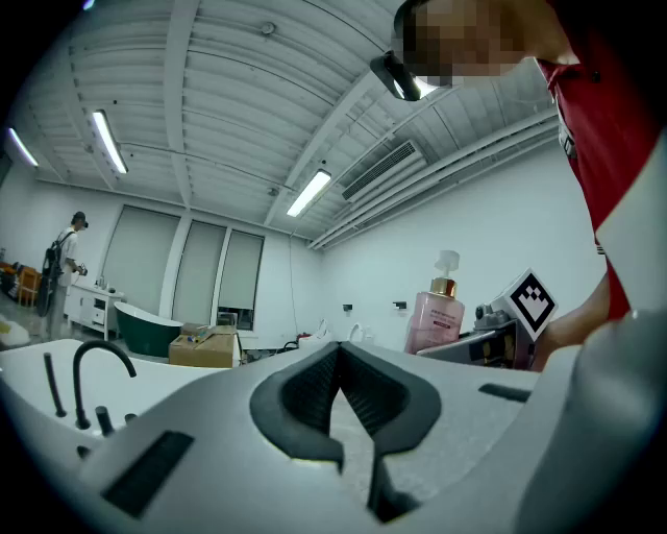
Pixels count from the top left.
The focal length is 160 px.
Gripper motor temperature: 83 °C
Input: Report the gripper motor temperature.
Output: The gripper motor temperature is 83 °C.
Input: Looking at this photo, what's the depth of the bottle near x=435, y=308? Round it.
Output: 0.2 m
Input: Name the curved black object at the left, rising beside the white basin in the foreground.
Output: It is a black faucet.
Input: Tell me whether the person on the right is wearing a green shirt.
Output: No, it's red.
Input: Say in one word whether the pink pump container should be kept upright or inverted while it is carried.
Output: Upright
